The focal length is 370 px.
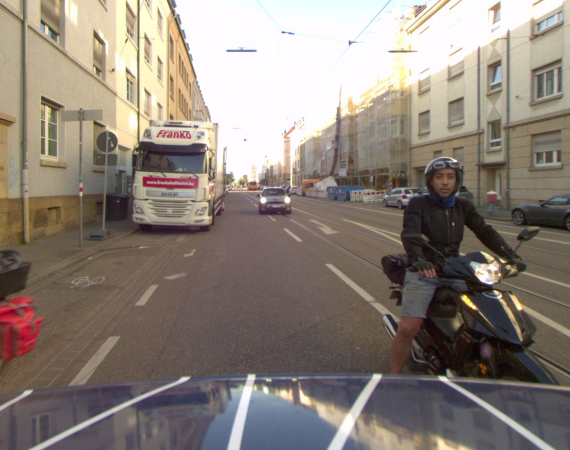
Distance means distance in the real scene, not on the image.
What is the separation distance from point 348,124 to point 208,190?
33748 millimetres

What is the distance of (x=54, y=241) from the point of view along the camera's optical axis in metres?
9.90

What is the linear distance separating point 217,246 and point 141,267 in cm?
289

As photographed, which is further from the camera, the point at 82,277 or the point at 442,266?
the point at 82,277

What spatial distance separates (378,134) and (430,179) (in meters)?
7.16

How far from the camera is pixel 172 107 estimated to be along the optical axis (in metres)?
29.1

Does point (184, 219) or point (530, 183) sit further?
point (530, 183)

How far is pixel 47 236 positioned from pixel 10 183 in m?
2.24

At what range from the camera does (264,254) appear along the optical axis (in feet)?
29.6

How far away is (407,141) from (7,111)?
29.9 metres

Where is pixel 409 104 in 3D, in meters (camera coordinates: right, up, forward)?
(10.14, 10.05, 31.16)

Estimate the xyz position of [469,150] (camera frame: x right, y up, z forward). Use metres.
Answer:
(11.48, 4.75, 24.26)

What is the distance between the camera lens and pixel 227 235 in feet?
40.4

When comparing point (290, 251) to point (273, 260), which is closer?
point (273, 260)

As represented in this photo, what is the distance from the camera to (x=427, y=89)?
28681 mm

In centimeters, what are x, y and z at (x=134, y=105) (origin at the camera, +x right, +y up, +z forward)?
(-804, 630, 1856)

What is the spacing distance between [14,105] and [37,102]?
37.0 inches

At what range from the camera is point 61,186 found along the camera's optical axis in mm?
10603

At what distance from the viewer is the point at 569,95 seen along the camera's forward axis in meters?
17.2

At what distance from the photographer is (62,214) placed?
35.0 ft

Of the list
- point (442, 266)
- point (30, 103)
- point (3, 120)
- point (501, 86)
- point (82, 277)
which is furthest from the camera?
point (501, 86)

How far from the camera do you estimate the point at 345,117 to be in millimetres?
43229

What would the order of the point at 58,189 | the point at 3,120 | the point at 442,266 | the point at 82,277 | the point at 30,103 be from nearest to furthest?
the point at 442,266
the point at 82,277
the point at 3,120
the point at 30,103
the point at 58,189
